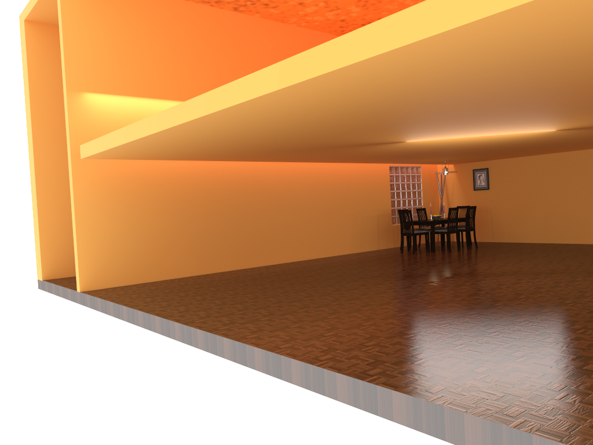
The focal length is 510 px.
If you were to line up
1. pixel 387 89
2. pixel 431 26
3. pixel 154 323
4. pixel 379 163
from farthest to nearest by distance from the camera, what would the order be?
pixel 379 163
pixel 154 323
pixel 387 89
pixel 431 26

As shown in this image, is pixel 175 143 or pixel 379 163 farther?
pixel 379 163

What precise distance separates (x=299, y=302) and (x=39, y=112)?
5.87 meters

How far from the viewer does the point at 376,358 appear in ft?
10.5

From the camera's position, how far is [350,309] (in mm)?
4752

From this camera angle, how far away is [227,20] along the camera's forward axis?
8275mm

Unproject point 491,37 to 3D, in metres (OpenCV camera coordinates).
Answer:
(0.92, -0.87, 2.41)

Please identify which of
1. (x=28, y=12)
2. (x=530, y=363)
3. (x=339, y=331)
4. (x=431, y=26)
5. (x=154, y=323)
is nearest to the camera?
(x=431, y=26)

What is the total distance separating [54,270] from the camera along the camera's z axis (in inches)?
334

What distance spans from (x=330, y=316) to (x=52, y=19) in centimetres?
700

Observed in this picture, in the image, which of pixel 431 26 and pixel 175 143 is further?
pixel 175 143

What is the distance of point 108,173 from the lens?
7.05 m

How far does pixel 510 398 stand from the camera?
8.05ft

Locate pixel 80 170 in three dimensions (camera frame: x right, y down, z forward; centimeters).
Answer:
(-287, -69, 682)

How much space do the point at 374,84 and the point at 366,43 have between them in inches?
23.9

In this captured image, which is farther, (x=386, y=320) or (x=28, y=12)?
(x=28, y=12)

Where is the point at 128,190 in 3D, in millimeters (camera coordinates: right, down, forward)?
(-2360, -452, 7228)

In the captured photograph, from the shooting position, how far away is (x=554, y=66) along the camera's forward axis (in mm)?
3025

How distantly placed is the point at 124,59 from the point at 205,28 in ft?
4.89

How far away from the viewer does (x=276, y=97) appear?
3467mm

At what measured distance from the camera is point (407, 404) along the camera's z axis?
258cm

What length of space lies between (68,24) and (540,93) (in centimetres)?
586

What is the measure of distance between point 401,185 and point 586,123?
539cm
